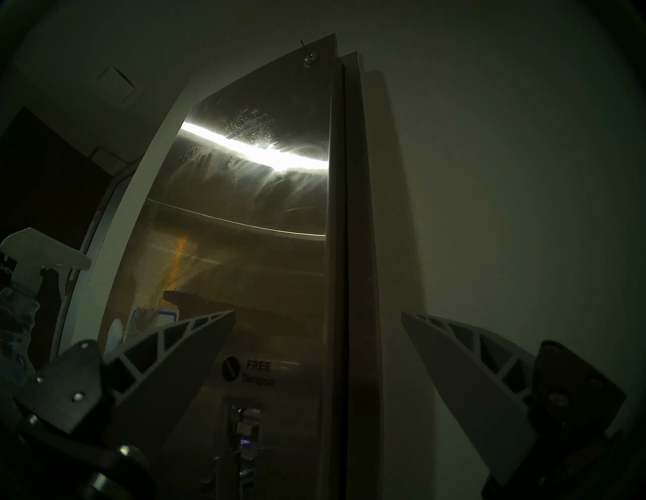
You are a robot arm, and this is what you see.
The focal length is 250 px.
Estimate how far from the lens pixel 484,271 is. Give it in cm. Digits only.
16.7
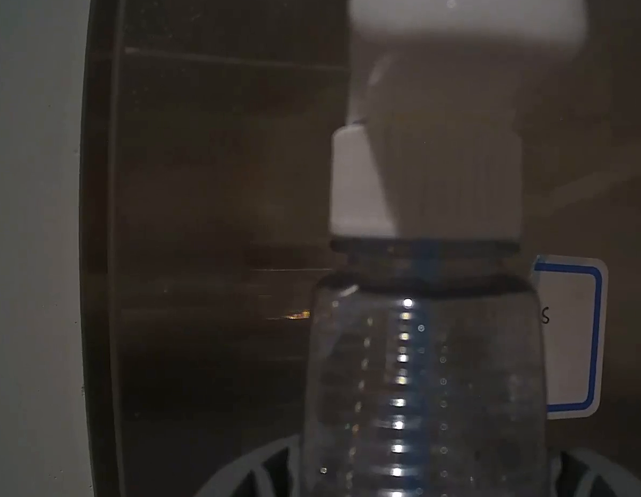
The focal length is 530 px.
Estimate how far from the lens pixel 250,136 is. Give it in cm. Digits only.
15.3
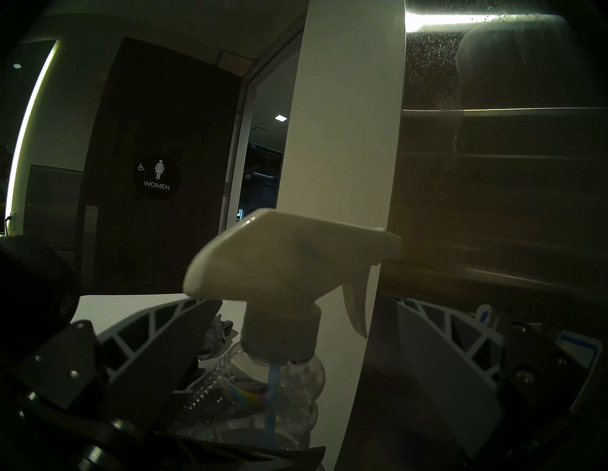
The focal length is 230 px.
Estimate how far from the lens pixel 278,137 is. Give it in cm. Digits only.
368.8
